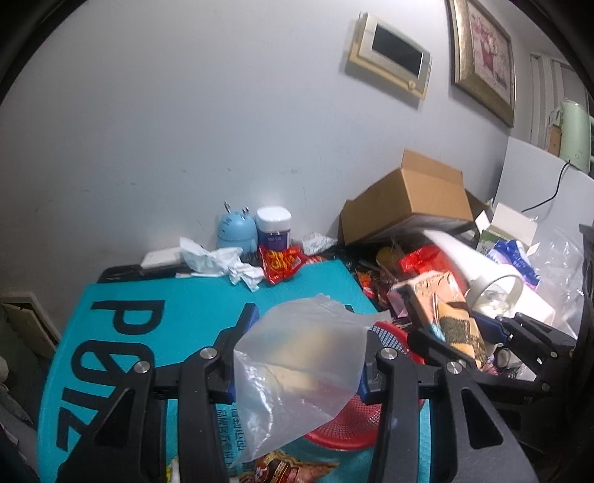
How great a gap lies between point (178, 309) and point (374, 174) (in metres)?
0.523

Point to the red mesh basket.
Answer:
[345,427]

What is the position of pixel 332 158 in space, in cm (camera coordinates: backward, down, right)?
(-47.5, -20.8, 8.1)

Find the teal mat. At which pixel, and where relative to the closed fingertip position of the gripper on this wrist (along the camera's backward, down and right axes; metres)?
(156, 334), offset (-0.162, 0.096, -0.219)

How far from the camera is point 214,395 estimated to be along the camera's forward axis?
0.206 feet

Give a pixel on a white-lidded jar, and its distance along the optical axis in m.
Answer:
(274, 229), 0.456 m

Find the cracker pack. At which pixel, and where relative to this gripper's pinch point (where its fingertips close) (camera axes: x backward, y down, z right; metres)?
(446,316), offset (0.000, 0.011, 0.106)

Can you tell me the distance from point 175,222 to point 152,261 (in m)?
0.098

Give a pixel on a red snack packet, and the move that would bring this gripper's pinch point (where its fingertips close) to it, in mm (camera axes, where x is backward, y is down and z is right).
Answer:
[282,264], offset (-301, -11, -25)

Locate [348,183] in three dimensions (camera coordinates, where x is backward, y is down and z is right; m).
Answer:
(-0.519, -0.163, 0.124)

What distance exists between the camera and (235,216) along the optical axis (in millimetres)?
430

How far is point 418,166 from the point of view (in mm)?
361

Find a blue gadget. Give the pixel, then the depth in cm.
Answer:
(236, 230), 42.7 cm

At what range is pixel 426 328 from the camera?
5.05 inches

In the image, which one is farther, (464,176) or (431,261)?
(464,176)

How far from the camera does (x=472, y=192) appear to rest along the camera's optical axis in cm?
67.3

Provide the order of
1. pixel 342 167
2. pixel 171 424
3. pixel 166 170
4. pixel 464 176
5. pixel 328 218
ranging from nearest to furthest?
pixel 171 424 < pixel 166 170 < pixel 342 167 < pixel 328 218 < pixel 464 176

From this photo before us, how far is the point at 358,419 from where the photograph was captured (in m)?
0.200

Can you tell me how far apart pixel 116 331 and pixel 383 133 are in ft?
2.269

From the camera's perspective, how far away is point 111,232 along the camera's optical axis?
397mm

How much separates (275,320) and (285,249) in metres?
0.386

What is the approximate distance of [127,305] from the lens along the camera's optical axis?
32.8 centimetres

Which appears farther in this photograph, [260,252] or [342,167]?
[342,167]
